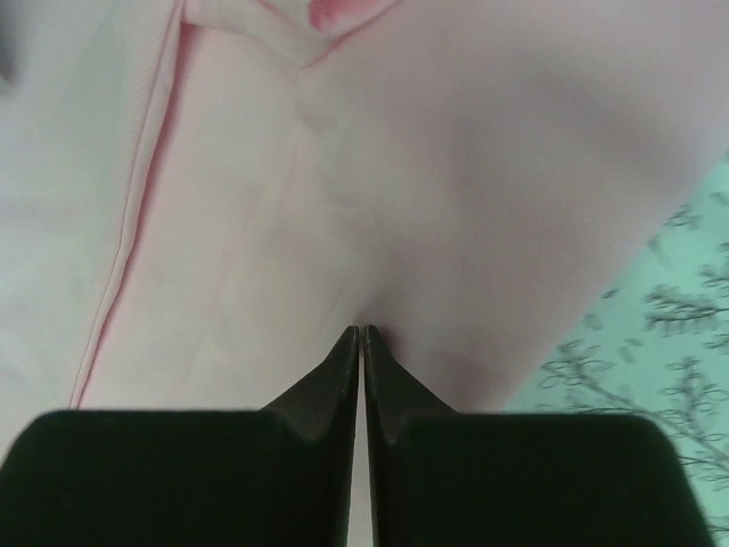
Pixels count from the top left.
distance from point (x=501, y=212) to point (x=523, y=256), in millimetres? 14
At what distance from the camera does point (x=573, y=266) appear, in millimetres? 126
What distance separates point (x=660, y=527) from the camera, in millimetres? 29
